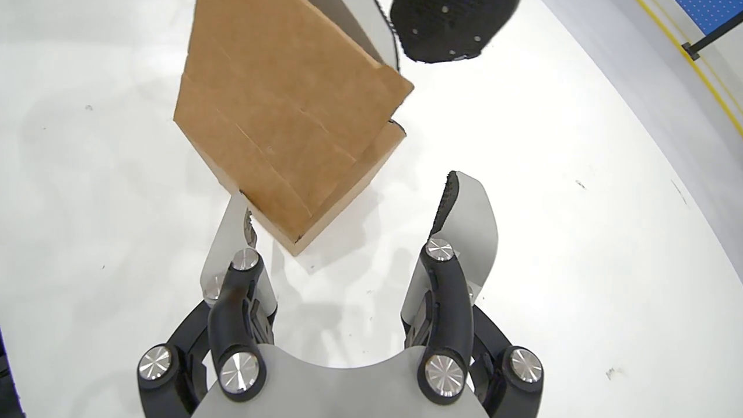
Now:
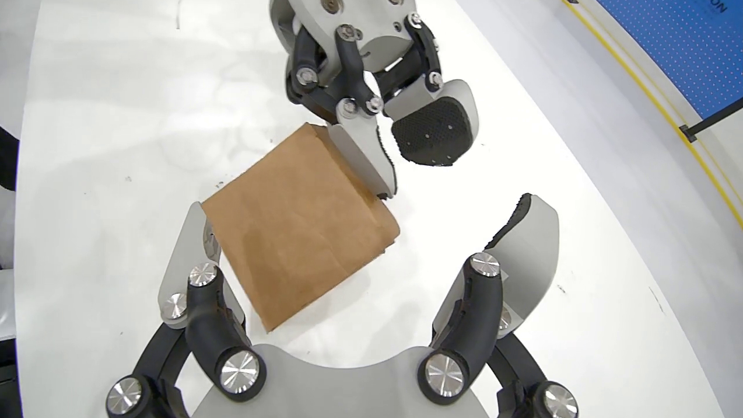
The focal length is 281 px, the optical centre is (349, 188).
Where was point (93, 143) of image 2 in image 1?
[58, 82]
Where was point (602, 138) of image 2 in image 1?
[605, 62]
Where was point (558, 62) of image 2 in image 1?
out of view
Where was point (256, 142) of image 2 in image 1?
hidden
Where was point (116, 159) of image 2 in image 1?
[85, 94]
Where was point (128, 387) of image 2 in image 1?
on the gripper
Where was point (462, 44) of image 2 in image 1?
out of view
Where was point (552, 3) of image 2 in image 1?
out of view
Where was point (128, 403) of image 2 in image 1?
on the gripper
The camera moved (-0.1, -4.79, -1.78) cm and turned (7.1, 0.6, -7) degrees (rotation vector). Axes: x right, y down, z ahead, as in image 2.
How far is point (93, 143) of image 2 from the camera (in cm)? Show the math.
Same point in image 1: (58, 82)
Lens distortion: too large to triangulate
Estimated depth ≈ 24.7 cm
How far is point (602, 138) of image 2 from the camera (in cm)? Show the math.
Same point in image 1: (605, 62)
Lens distortion: too large to triangulate
Estimated depth ≈ 146.6 cm
